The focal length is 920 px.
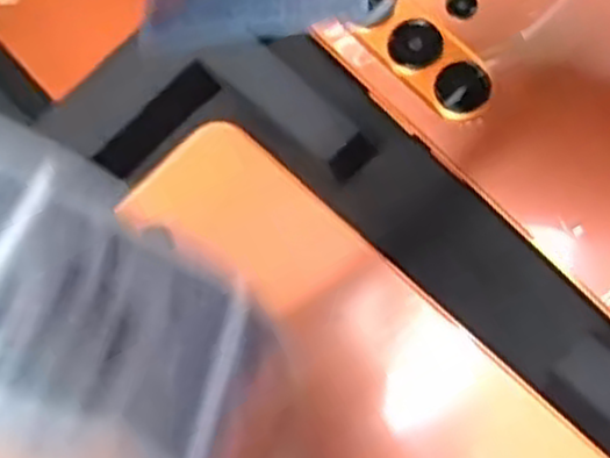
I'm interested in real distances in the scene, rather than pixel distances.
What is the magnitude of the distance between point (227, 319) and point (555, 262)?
0.12 metres

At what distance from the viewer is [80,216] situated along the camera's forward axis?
157 millimetres

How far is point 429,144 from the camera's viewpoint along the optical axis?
26.8cm

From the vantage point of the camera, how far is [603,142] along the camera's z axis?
259 mm

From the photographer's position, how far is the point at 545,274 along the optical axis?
254 millimetres

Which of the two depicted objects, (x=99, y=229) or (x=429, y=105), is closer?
(x=99, y=229)

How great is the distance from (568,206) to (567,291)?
25mm

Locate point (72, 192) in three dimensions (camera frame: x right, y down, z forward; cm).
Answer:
(-3.5, -0.6, 15.9)

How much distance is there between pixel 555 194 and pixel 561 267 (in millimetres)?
22

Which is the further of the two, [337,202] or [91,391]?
[337,202]

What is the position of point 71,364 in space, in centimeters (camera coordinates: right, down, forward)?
(-3.0, 1.8, 14.3)

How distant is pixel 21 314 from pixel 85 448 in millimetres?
21

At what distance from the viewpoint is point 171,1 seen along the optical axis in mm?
137

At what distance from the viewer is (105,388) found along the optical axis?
0.14 m

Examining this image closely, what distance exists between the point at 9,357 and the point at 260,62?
0.15m

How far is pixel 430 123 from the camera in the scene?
0.879 feet

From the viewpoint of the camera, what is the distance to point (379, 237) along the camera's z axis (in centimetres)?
26.8

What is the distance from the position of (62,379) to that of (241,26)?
2.20 inches

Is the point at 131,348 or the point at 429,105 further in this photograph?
the point at 429,105

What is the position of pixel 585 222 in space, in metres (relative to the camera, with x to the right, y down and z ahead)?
(0.079, -0.001, 0.254)

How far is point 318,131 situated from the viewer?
0.858ft
